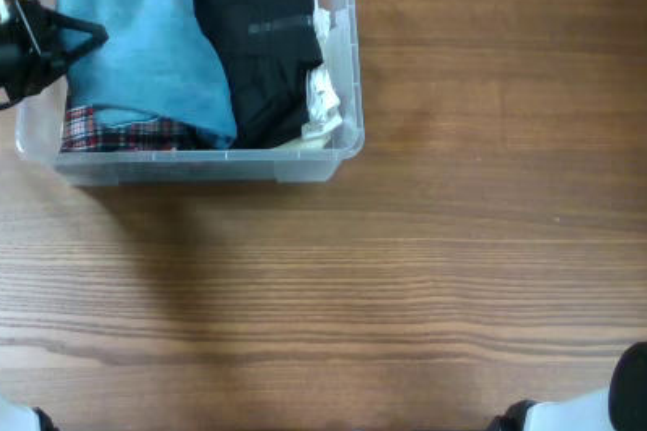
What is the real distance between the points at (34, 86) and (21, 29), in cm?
6.4
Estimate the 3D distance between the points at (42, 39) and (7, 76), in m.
0.051
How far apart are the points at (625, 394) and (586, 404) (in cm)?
10.9
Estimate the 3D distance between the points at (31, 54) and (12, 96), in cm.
7.8
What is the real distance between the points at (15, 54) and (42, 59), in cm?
3.3
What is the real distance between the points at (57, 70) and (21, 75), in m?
0.034
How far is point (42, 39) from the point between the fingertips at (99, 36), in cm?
8.3
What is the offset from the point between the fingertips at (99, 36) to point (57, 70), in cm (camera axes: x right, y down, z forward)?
-2.8, 4.7, -6.4
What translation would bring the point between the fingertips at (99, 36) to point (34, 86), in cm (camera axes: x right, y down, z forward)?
-5.6, 6.0, -4.5
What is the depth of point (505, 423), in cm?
71.3
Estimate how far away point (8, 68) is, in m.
0.700
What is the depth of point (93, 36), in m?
0.772
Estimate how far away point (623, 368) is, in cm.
49.8
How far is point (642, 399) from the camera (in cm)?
46.1
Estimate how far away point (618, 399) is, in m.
0.493
